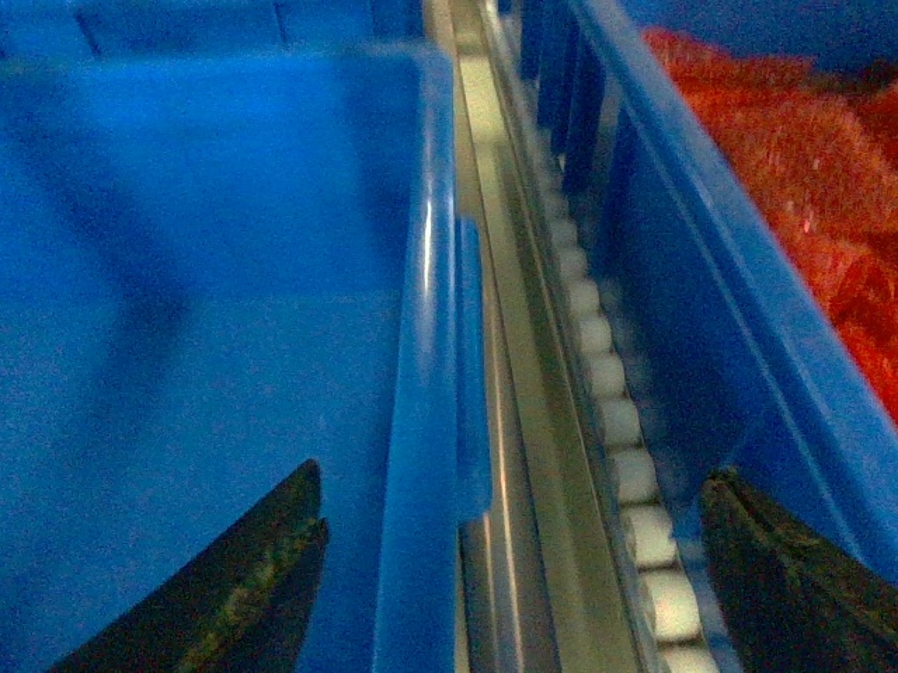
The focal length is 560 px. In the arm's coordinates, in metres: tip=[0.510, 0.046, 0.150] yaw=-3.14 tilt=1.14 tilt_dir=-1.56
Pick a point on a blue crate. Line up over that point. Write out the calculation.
Blue crate: pixel (242, 265)
Spot straight below the gripper: (482, 637)
Offset right in the picture ≈ -0.153 m
Offset up in the picture ≈ 0.203 m
Picture right, in the arm's axes = (cos(yaw), sin(yaw)) = (cos(-3.14), sin(-3.14)) = (-1.000, -0.002)
Picture up, in the arm's axes = (-sin(yaw), cos(yaw)) = (0.002, -1.000)
Move = offset right * picture right + offset up * picture up = -0.153 * (-1.000, -0.002) + 0.203 * (0.002, -1.000) = (0.153, -0.203) m
New position = tip + move = (0.510, 0.046) + (0.153, -0.203) = (0.663, -0.157) m
Length of the move = sqrt(0.153^2 + (-0.203)^2) = 0.254 m
Lined up before moving (within 0.02 m)? 0.254 >= 0.02, so no
